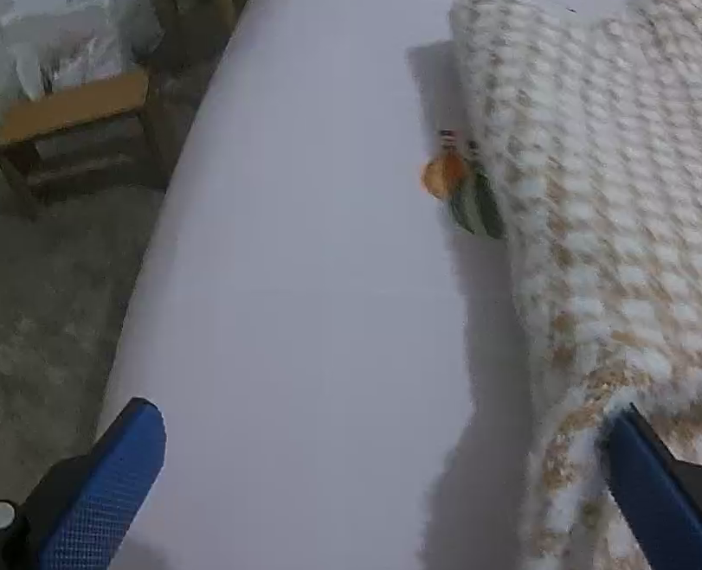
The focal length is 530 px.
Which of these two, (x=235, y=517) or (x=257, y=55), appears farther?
(x=257, y=55)

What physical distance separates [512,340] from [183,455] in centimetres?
9.1

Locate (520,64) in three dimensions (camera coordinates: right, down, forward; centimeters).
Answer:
(5.9, -7.7, 16.9)

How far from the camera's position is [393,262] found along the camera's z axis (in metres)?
0.155

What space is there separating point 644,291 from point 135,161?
32.09 inches

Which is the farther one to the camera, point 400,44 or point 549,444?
point 400,44

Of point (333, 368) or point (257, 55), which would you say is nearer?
point (333, 368)

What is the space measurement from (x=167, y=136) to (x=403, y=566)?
0.808 metres

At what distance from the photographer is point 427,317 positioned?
0.144m

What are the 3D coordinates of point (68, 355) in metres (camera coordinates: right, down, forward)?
(-0.384, 0.100, 0.648)

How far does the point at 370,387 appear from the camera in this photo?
133mm

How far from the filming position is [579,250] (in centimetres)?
12.5

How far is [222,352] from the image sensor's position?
0.463 ft

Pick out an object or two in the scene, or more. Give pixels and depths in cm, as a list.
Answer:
- bed (304,216): 16.7 cm

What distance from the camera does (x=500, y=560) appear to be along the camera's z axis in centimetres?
10.5

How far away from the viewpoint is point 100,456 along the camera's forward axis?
7.9 cm

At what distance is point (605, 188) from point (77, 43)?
1.096 metres

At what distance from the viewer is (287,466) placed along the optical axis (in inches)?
4.81
